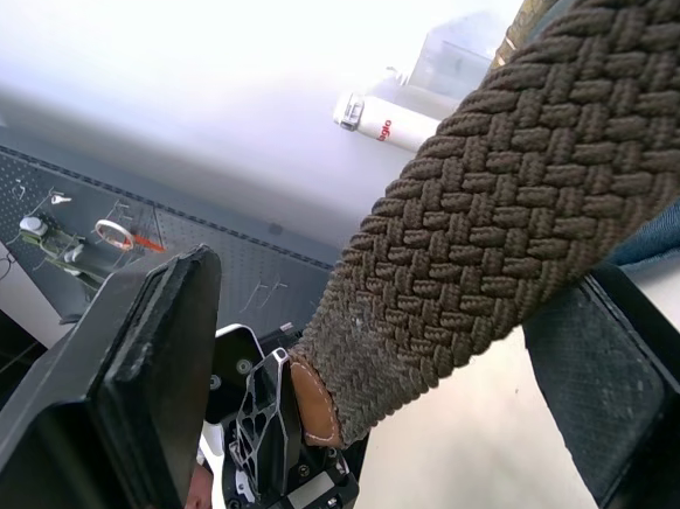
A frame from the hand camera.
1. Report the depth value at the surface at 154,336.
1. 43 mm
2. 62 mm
2. 62 mm
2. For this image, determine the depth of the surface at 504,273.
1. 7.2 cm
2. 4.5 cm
1. 7.2 cm
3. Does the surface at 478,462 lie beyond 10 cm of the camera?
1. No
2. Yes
2. Yes
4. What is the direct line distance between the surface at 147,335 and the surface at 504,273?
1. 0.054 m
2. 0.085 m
1. 0.054 m
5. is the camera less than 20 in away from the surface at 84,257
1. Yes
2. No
2. No
